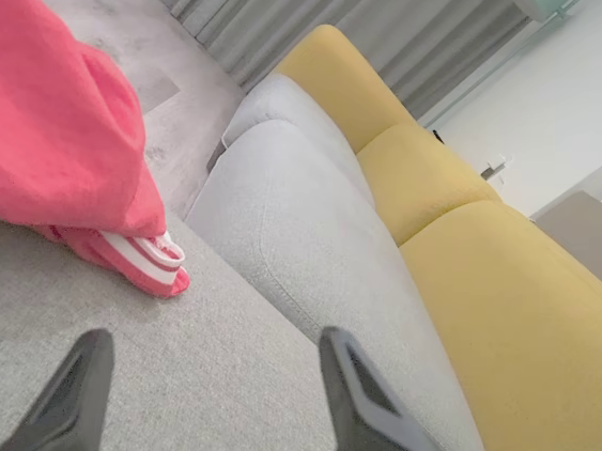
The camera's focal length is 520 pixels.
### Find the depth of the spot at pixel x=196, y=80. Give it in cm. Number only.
273.1

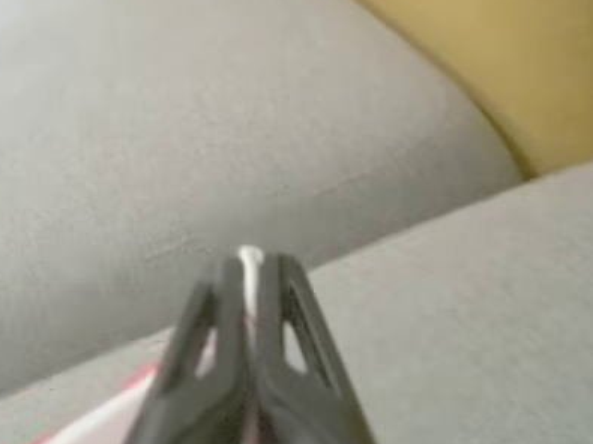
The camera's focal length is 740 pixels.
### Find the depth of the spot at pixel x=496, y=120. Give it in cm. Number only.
53.6

